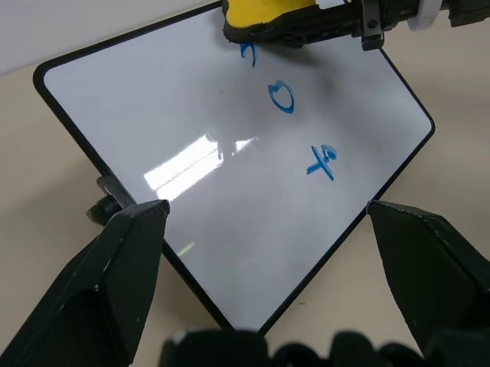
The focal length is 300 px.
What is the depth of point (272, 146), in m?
0.202
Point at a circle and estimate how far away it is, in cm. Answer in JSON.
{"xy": [281, 99], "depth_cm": 21.6}
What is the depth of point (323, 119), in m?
0.230
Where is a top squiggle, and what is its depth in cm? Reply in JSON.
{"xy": [249, 53], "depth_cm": 21.4}
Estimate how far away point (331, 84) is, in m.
0.245
